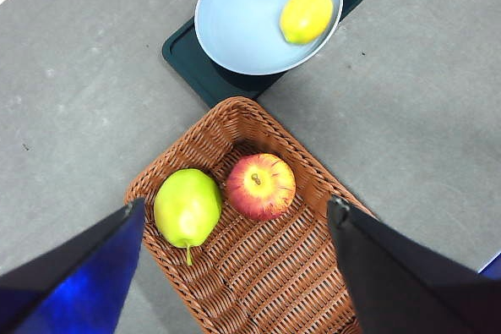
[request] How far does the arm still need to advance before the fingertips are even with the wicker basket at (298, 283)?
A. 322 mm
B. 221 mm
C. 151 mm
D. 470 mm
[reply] B
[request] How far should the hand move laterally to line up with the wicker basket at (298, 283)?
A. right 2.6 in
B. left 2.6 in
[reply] A
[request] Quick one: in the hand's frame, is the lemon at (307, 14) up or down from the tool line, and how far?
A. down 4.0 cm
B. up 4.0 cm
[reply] B
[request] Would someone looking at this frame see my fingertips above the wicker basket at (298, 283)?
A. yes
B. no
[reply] A
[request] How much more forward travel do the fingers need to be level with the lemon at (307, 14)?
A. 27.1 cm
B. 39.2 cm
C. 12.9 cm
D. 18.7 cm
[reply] B
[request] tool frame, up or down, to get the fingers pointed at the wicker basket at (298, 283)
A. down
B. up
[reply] A
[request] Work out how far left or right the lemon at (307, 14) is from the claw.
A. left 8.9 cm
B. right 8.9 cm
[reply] B
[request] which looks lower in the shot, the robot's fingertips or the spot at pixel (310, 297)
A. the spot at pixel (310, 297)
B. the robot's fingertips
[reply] A
